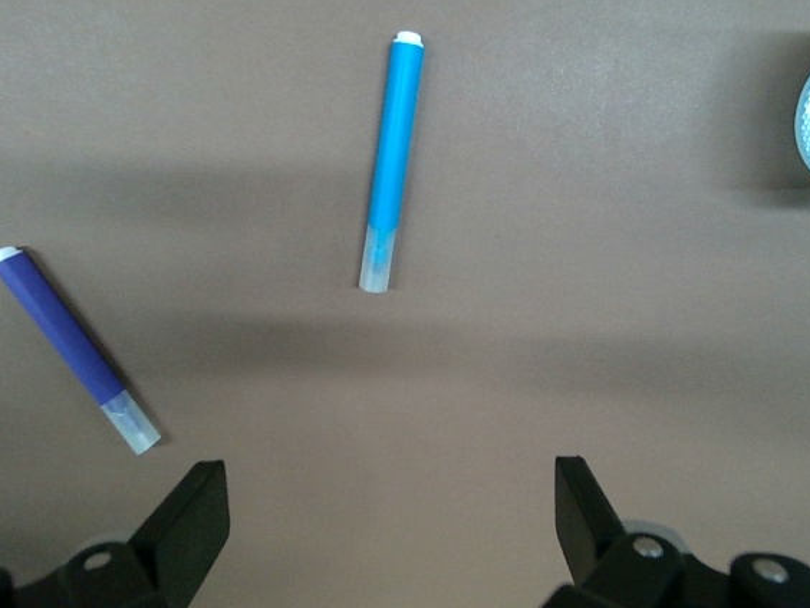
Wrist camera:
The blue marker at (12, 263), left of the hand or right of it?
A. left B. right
A
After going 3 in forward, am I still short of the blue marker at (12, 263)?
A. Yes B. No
A
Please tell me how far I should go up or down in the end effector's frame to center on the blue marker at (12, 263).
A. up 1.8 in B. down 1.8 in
A
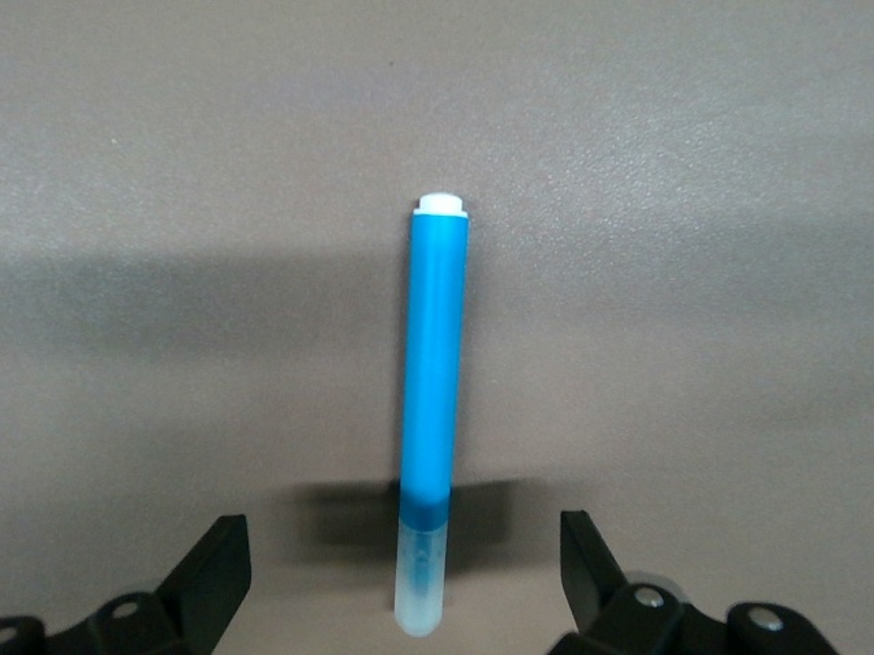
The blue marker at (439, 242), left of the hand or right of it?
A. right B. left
A
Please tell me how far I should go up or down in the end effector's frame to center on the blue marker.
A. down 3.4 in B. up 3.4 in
B
